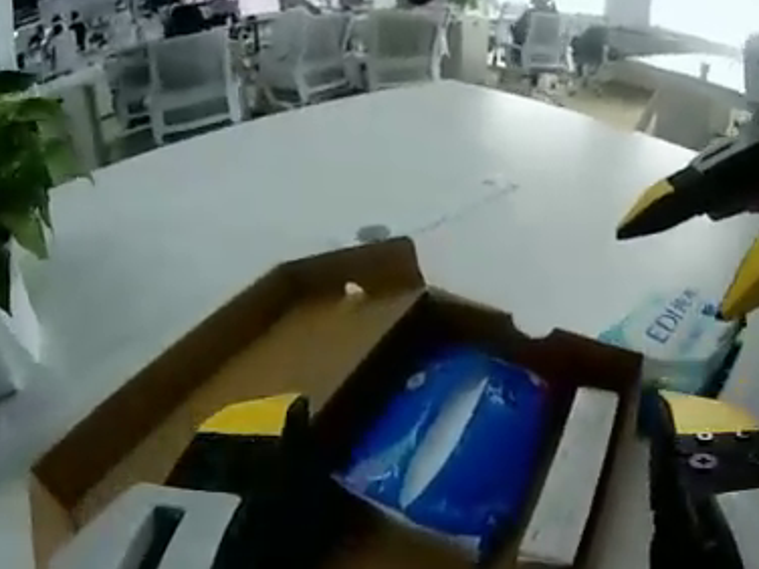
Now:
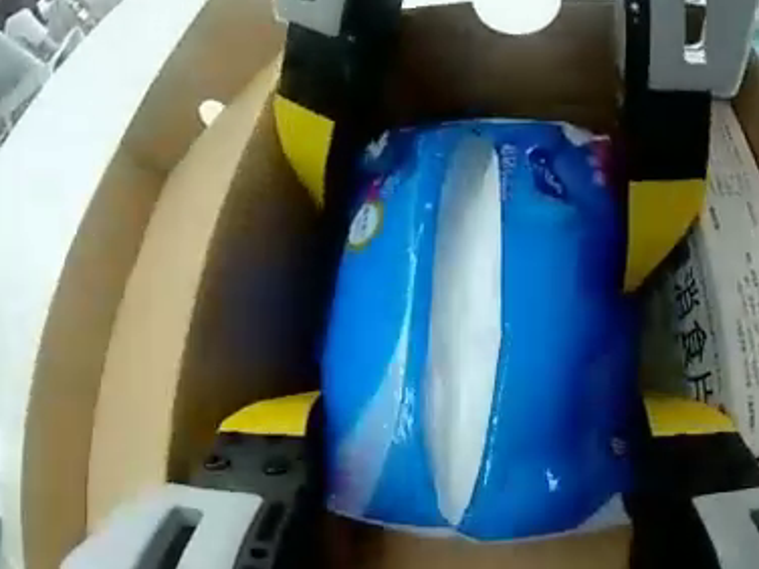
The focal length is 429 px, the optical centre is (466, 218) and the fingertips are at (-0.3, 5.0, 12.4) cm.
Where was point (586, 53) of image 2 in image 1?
[561, 356]
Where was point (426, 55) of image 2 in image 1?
[482, 328]
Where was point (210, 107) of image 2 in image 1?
[353, 287]
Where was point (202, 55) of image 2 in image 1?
[365, 265]
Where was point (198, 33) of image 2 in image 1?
[368, 253]
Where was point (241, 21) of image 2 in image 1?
[401, 265]
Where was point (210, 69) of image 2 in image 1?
[365, 273]
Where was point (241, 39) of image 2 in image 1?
[395, 272]
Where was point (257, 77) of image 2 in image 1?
[393, 298]
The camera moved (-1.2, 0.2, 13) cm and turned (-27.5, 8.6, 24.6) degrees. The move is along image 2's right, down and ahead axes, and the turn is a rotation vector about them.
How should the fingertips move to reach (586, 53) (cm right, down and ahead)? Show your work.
Match in image 1: (561, 356)
Lens distortion: too large to triangulate
Depth ≈ 13.6 cm
Right of the camera ≈ 4.1 cm
Down from the camera ≈ -5.7 cm
From the fingertips = (right, down, depth) - fingertips = (4.1, -5.7, 13.6) - (-0.3, 5.0, 12.4) = (4.4, -10.7, 1.2) cm
Between the fingers? no
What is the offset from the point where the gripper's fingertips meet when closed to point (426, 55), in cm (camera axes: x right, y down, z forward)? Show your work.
Match in image 1: (482, 328)
Lens distortion: too large to triangulate
Depth ≈ 14.1 cm
Right of the camera ≈ -1.4 cm
Down from the camera ≈ -5.6 cm
From the fingertips = (right, down, depth) - fingertips = (-1.4, -5.6, 14.1) - (-0.3, 5.0, 12.4) = (-1.1, -10.6, 1.7) cm
Between the fingers? no
